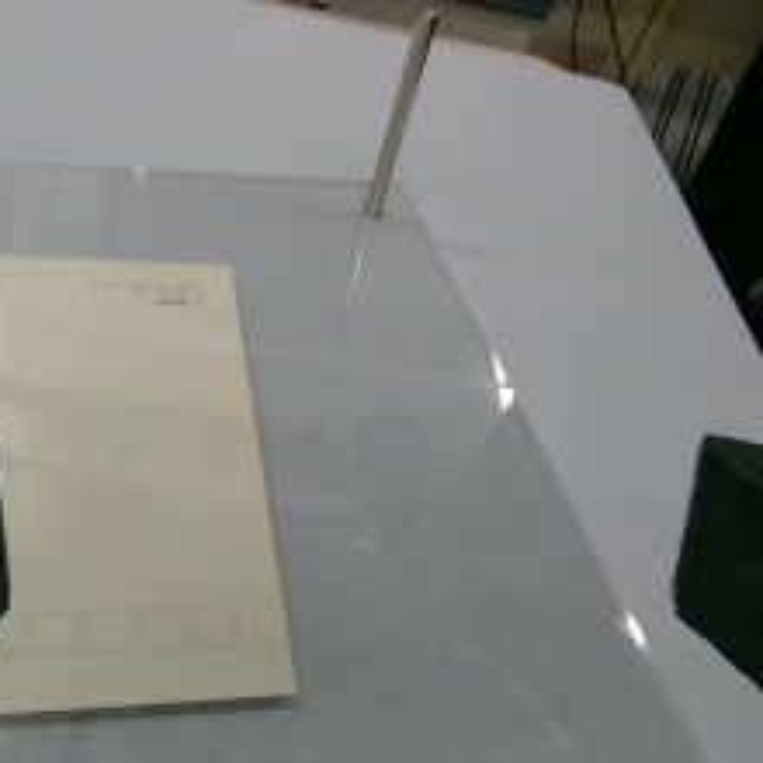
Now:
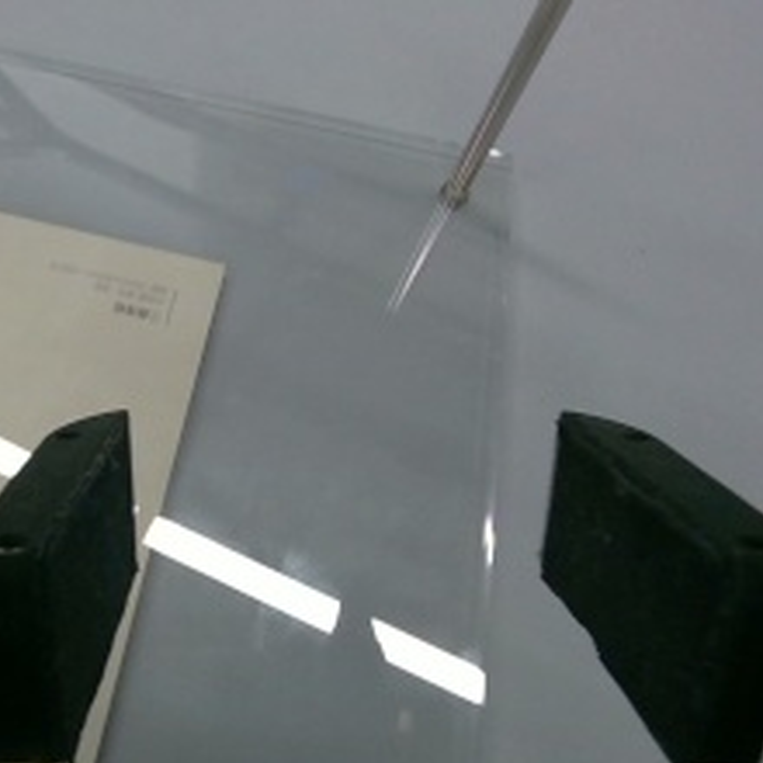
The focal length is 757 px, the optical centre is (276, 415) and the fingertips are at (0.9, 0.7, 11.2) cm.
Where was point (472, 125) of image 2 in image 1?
[374, 162]
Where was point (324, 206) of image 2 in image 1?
[282, 228]
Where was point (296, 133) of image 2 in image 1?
[240, 189]
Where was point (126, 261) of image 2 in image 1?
[151, 274]
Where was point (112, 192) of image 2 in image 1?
[119, 235]
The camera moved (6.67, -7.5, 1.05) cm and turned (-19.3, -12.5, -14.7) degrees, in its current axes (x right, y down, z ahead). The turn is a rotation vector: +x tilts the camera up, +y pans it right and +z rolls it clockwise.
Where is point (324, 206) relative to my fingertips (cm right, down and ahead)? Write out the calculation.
Match in image 1: (282, 228)
Lens distortion: small
Corrected for the turn = (282, 228) rotated by (19.3, 12.5, 14.7) degrees = (560, -58)
Disparity in y = -58 - 206 = -264 px
Pixels from centre = -58 - 415 = -473 px
Depth = (focal length * move down - pixels from centre * move ahead) / disparity = (757 * (-7.5) - (-473) * 1.05) / (-264) = (-5677.5 - (-496.65)) / (-264) = -5180.85 / (-264) = 19.6 cm
Right of the camera = (x - centre x) * depth / focal length = (324 - 276) * 19.6 / 757 = 1.2 cm
Down from the camera = (y - centre y) * depth / focal length = (206 - 415) * 19.6 / 757 = -5.4 cm
From the fingertips = (right, down, depth) - fingertips = (1.2, -5.4, 19.6) - (0.9, 0.7, 11.2) = (0.3, -6.1, 8.4) cm
If I closed now, would that point be between the fingertips? no
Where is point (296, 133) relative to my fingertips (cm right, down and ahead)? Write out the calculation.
Match in image 1: (240, 189)
Lens distortion: small
Corrected for the turn = (240, 189) rotated by (19.3, 12.5, 14.7) degrees = (524, -120)
Disparity in y = -120 - 133 = -253 px
Pixels from centre = -120 - 415 = -535 px
Depth = (focal length * move down - pixels from centre * move ahead) / disparity = (757 * (-7.5) - (-535) * 1.05) / (-253) = (-5677.5 - (-561.75)) / (-253) = -5115.75 / (-253) = 20.2 cm
Right of the camera = (x - centre x) * depth / focal length = (296 - 276) * 20.2 / 757 = 0.5 cm
Down from the camera = (y - centre y) * depth / focal length = (133 - 415) * 20.2 / 757 = -7.5 cm
From the fingertips = (right, down, depth) - fingertips = (0.5, -7.5, 20.2) - (0.9, 0.7, 11.2) = (-0.4, -8.2, 9.0) cm
If I closed now, would that point be between the fingertips? no
